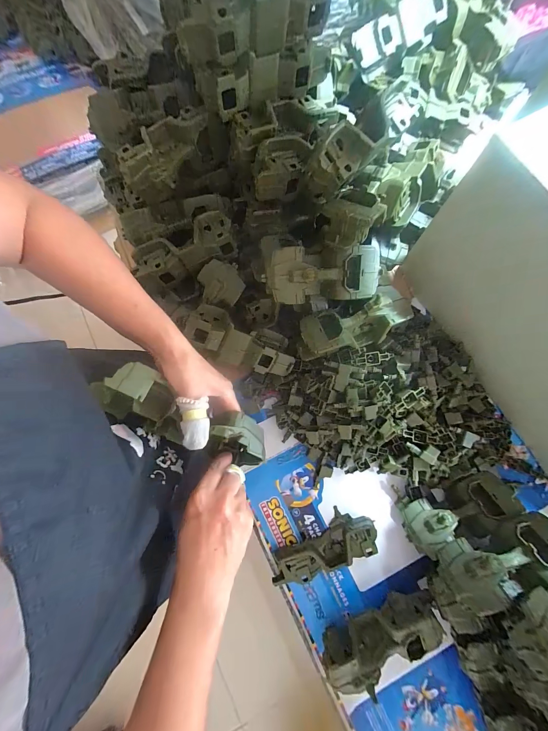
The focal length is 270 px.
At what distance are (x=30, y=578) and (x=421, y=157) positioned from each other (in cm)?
71.3

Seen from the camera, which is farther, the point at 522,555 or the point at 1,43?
the point at 1,43

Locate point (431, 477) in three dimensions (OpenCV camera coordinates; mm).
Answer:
(269, 191, 468)

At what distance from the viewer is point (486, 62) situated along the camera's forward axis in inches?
20.94

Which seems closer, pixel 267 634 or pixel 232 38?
pixel 232 38

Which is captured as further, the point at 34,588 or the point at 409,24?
the point at 409,24

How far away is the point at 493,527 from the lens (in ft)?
1.339

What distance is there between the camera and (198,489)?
25.2cm

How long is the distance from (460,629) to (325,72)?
2.742ft

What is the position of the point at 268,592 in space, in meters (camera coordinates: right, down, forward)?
(-0.027, 1.117, 1.349)

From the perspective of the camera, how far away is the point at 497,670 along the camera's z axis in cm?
36.8

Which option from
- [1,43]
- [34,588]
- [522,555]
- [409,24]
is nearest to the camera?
[34,588]

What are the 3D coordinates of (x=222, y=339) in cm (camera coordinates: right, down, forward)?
(-8.2, -4.2, 44.0)

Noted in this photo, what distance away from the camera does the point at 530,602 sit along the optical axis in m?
0.312

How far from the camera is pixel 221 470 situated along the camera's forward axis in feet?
0.910

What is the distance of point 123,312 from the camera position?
275 mm

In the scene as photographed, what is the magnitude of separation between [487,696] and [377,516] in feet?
0.847

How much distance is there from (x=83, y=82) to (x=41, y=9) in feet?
1.161

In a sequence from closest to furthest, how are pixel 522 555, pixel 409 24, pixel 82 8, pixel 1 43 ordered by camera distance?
pixel 522 555, pixel 409 24, pixel 82 8, pixel 1 43

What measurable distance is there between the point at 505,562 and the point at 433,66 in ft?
2.846

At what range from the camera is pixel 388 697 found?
0.429 meters

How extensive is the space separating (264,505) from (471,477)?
0.353 meters

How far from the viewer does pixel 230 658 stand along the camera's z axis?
1170mm
